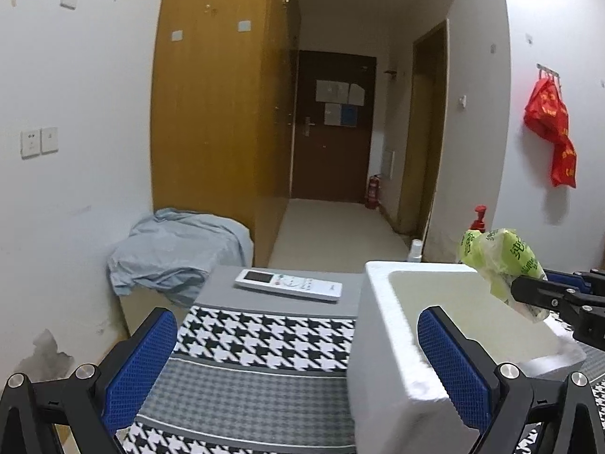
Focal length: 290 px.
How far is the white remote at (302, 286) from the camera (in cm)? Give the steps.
Actual size ≈ 19.4 cm
Endpoints: (236, 277), (340, 292)
Size in pixels = sqrt((340 - 236)^2 + (292 - 277)^2) = 105 px
Distance from the camera = focal length * actual size / size in pixels = 290 * 19.4 / 105 = 53.6 cm
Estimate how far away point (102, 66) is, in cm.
86.4
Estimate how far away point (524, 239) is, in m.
1.323
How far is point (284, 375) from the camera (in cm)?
33.7
